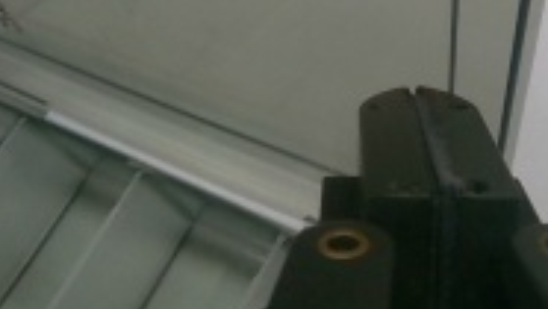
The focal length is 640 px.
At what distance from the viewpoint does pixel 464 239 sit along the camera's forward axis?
0.252 ft

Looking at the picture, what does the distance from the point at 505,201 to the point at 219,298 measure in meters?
0.149

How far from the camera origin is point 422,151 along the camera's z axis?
8.8 centimetres

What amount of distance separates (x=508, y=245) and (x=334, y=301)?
2.3 centimetres

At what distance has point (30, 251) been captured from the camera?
0.775 ft

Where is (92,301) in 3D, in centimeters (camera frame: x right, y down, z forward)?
(-5.0, 4.2, 19.3)

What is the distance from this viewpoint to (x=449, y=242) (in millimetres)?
77

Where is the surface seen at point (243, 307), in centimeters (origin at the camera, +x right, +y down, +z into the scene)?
(-0.9, 4.8, 20.9)

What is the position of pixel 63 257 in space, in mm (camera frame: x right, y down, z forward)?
(-72, 35, 236)

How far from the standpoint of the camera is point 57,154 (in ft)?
0.753

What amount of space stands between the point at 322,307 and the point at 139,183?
135 mm

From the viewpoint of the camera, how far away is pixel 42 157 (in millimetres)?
225

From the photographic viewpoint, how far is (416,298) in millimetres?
78

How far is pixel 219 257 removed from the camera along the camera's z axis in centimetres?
21.9

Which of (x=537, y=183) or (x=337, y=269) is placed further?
(x=537, y=183)

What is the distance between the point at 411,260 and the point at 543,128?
0.497 ft

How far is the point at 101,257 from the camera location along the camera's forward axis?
0.189 meters

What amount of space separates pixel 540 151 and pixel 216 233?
11.2 cm

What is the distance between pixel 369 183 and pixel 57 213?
0.599 feet

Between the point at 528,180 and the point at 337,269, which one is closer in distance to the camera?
the point at 337,269

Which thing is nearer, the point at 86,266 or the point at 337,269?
the point at 337,269
